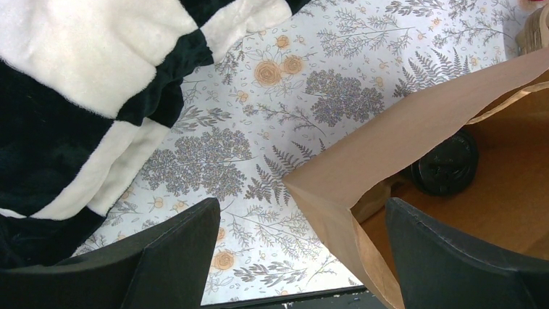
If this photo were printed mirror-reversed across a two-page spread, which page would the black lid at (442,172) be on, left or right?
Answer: Left.
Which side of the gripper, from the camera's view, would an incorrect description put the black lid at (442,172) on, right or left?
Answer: Left.
